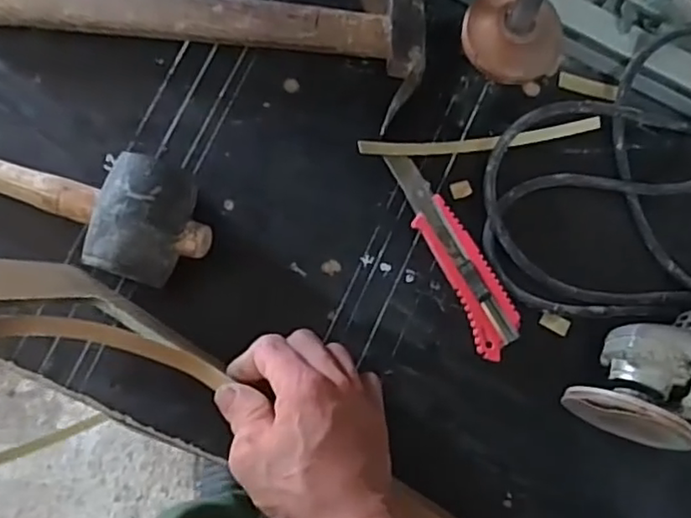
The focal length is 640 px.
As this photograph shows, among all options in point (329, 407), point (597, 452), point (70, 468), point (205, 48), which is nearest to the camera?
point (329, 407)

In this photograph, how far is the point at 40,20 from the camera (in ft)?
1.627

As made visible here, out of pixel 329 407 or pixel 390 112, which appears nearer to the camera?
pixel 329 407

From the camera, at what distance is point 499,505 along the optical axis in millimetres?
464

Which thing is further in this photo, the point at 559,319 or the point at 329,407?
the point at 559,319

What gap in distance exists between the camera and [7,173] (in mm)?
461

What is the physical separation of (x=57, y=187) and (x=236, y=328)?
0.151 metres

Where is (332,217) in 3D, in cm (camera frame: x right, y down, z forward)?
(-0.9, -3.1, 49.7)

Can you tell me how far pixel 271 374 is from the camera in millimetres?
403

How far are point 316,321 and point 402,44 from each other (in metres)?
0.215

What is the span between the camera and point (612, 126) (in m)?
0.503

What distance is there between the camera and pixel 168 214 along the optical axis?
17.22 inches

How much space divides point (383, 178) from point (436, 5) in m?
0.152

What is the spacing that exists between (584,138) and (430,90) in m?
0.132

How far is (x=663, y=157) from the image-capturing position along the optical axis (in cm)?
51.7

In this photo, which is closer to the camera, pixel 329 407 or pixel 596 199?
pixel 329 407

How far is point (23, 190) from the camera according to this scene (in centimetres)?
46.2

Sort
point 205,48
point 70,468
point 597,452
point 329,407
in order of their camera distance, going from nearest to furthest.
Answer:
point 329,407 < point 597,452 < point 205,48 < point 70,468

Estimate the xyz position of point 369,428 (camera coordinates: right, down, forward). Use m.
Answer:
(0.015, 0.107, 0.402)

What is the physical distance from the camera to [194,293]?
485 millimetres

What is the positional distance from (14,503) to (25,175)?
104.8 centimetres

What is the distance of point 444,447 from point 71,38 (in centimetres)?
41.2

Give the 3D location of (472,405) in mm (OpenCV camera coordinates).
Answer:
(97, 111, 477)
